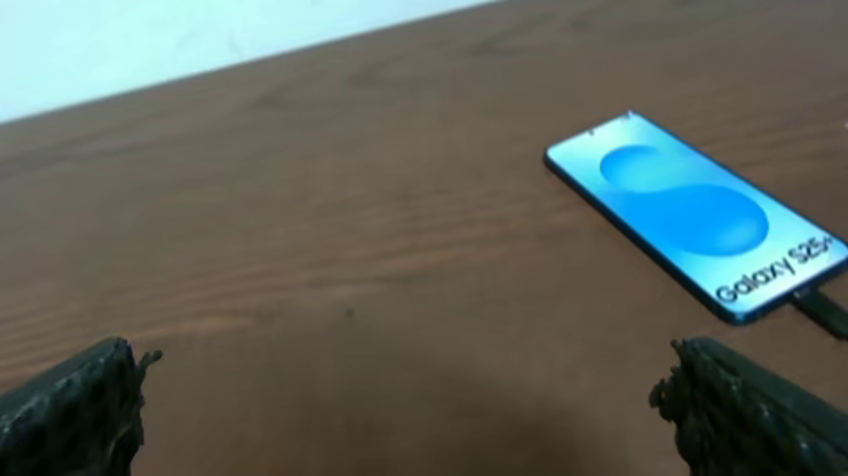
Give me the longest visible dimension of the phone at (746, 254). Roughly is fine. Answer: It's 15 centimeters long.
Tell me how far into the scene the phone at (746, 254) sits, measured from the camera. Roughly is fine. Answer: It's 28 centimeters away.
